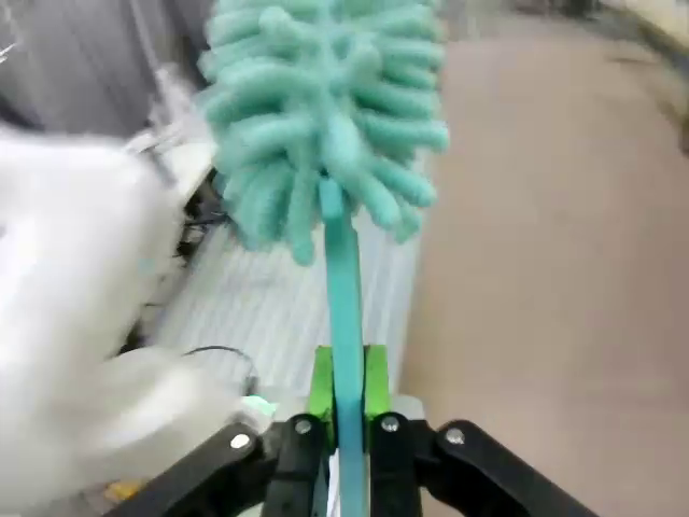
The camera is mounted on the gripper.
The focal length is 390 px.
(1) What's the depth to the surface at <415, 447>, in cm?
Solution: 9.0 centimetres
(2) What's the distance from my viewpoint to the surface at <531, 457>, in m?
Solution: 0.247 metres
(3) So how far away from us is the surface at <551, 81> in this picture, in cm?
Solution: 64.0 centimetres
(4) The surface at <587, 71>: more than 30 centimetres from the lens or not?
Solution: Yep
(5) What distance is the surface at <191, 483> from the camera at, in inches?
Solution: 3.0 inches
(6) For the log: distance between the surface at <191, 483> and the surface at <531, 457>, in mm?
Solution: 265 millimetres
